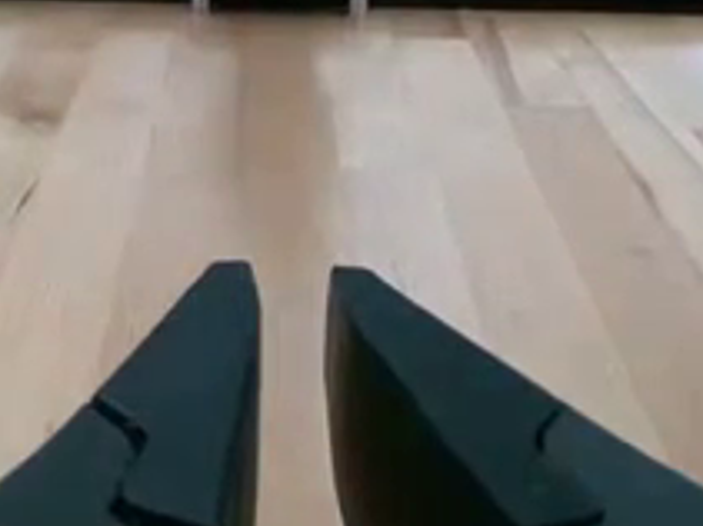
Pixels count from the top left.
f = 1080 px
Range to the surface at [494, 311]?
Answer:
Approx. 43.7 cm.
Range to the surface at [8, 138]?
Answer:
Approx. 53.5 cm.
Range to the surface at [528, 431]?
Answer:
Approx. 7.6 cm.
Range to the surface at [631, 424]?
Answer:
Approx. 38.6 cm.
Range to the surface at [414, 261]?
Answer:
Approx. 46.4 cm.
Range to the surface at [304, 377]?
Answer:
Approx. 39.1 cm.
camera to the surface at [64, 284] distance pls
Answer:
Approx. 42.7 cm.
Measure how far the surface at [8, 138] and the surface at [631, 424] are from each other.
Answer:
Approx. 32.8 cm.
